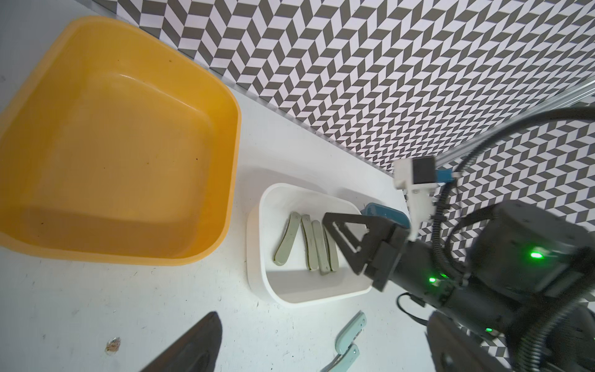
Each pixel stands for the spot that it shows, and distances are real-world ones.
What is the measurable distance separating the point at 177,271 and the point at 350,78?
0.47m

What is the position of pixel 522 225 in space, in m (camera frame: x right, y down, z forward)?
(0.161, 0.018, 0.161)

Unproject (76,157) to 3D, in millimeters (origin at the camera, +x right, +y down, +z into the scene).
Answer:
(-250, -41, 218)

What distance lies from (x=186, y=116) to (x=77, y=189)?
0.510 ft

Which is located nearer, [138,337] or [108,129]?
[138,337]

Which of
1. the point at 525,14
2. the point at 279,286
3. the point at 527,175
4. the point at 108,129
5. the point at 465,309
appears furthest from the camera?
the point at 527,175

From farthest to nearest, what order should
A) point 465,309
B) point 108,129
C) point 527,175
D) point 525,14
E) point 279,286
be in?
point 527,175, point 525,14, point 279,286, point 108,129, point 465,309

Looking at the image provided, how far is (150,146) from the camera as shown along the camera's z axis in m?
0.27

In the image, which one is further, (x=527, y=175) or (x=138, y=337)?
(x=527, y=175)

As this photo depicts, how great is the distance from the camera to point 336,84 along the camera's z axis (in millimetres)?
469

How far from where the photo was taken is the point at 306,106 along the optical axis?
508 millimetres

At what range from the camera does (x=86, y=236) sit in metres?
0.20

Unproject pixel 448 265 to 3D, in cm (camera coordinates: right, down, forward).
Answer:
(13.5, 6.2, 21.1)

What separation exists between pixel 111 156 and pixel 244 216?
0.17m

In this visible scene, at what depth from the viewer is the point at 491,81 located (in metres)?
0.53

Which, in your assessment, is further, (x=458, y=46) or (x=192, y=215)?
(x=458, y=46)

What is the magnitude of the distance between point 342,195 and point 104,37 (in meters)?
0.48

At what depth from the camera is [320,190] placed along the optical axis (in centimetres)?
49.7

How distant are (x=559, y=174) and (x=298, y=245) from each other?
75.3 cm

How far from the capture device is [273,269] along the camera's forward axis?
13.31 inches

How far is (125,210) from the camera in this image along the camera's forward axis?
0.23 m

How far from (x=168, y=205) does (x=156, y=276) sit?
79 mm

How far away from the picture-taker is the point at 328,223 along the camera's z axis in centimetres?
27.5
